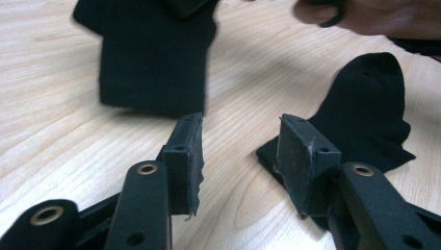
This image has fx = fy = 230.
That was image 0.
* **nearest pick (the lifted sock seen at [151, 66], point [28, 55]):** The lifted sock seen at [151, 66].
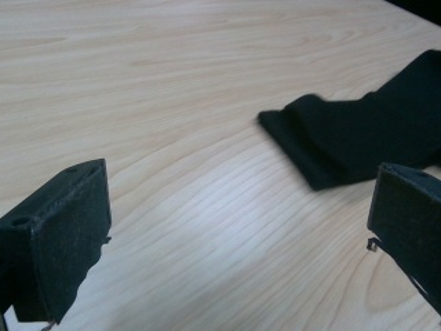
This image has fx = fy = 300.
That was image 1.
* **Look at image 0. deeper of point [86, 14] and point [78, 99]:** Point [78, 99].
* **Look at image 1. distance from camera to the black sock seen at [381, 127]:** 23.7 cm.
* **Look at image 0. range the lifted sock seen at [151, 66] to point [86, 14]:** 5.1 cm.
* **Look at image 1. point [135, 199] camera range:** 15.2 cm.
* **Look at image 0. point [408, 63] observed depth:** 38.2 cm.
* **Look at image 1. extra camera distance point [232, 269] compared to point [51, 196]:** 6.7 cm.
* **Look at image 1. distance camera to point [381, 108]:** 26.0 cm.
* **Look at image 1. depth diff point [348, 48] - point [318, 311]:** 22.4 cm.
